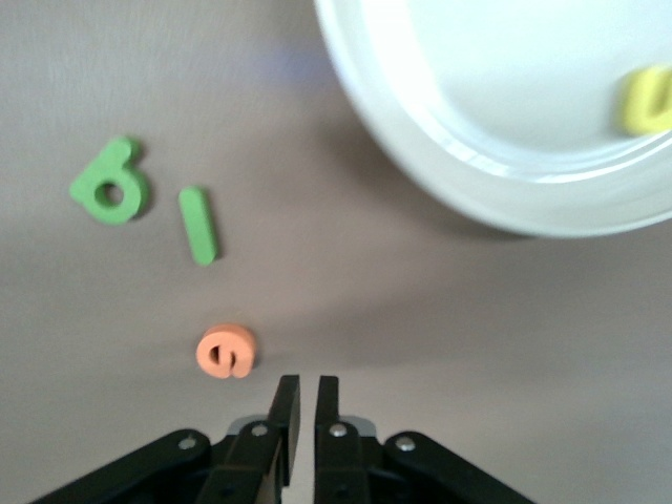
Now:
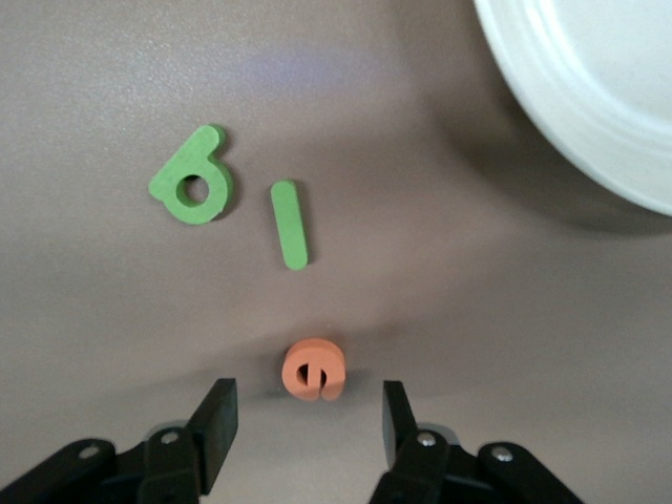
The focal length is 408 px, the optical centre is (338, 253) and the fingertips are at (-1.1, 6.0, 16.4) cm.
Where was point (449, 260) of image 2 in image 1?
[341, 258]
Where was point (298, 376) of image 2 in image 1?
[211, 357]
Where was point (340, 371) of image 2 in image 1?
[248, 352]
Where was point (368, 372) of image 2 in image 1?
[273, 353]
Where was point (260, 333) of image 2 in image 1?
[178, 319]
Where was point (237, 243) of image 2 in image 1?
[153, 240]
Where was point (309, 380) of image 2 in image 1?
[221, 361]
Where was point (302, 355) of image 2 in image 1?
[214, 339]
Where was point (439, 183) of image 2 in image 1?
[327, 189]
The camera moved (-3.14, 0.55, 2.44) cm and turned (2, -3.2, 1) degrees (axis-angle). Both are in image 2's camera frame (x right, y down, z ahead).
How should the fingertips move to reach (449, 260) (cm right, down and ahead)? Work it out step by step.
In image 1: (341, 258)
Lens distortion: small
With the camera's turn undone = (341, 258) rotated by (-2, 3.2, -1) degrees = (364, 272)
Disparity in x = 364 − 449 = -85 px
Pixels from centre = 364 − 338 = 26 px
Depth = (focal length × move right − pixels from centre × move ahead) / disparity = (408 × (-3.14) − 26 × 2.44) / (-85) = (-1281.12 − 63.44) / (-85) = -1344.56 / (-85) = 15.8 cm
Right of the camera = (x − centre x) × depth / focal length = (449 − 338) × 15.8 / 408 = 4.3 cm
Down from the camera = (y − centre y) × depth / focal length = (260 − 253) × 15.8 / 408 = 0.3 cm
From the fingertips = (right, down, depth) − fingertips = (4.3, 0.3, 15.8) − (-1.1, 6.0, 16.4) = (5.4, -5.7, -0.6) cm
Is that point where the fingertips would close? no
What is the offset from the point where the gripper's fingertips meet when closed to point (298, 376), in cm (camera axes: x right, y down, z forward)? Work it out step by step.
In image 1: (211, 357)
Lens distortion: small
With the camera's turn undone = (211, 357) rotated by (-2, 3.2, -1) degrees = (236, 373)
Disparity in x = 236 − 298 = -62 px
Pixels from centre = 236 − 338 = -102 px
Depth = (focal length × move right − pixels from centre × move ahead) / disparity = (408 × (-3.14) − (-102) × 2.44) / (-62) = (-1281.12 − (-248.88)) / (-62) = -1032.24 / (-62) = 16.6 cm
Right of the camera = (x − centre x) × depth / focal length = (298 − 338) × 16.6 / 408 = -1.6 cm
Down from the camera = (y − centre y) × depth / focal length = (376 − 253) × 16.6 / 408 = 5.0 cm
From the fingertips = (right, down, depth) − fingertips = (-1.6, 5.0, 16.6) − (-1.1, 6.0, 16.4) = (-0.5, -1.0, 0.2) cm
Is that point where the fingertips would close? yes
